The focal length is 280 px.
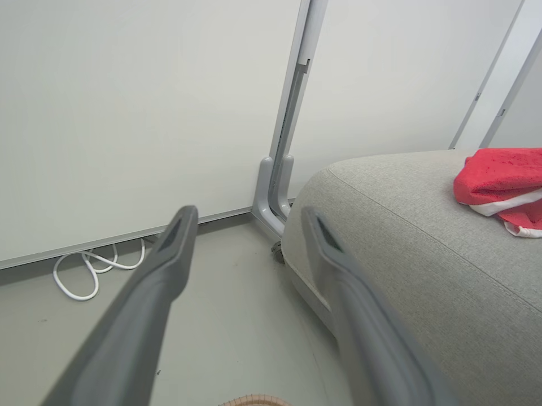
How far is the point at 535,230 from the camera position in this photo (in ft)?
1.193

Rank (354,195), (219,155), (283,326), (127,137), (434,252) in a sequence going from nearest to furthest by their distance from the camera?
(434,252)
(354,195)
(127,137)
(283,326)
(219,155)

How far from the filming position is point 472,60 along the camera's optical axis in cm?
109.3

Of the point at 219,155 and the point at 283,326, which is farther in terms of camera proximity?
the point at 219,155

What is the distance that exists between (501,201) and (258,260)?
0.539m

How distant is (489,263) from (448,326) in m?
0.091

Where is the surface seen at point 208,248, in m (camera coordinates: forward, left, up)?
(0.759, 0.171, -0.126)

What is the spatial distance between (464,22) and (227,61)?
0.930m

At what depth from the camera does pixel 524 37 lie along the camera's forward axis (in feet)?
3.529

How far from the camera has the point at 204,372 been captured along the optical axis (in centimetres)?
49.0

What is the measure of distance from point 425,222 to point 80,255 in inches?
28.86

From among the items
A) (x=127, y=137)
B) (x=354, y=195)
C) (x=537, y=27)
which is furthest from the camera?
(x=537, y=27)

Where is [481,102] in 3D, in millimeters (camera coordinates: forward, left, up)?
(1251, -960, 457)

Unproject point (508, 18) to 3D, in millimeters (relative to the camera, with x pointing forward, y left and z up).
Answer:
(1100, -984, 763)

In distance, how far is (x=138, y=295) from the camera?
0.223ft

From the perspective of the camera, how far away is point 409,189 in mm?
454

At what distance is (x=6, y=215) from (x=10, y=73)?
0.254 m

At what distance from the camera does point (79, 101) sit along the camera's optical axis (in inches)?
17.61

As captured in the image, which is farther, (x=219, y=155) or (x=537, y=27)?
(x=537, y=27)

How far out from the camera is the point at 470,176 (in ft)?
1.344

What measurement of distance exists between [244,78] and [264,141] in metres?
0.177

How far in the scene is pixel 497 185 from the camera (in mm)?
379
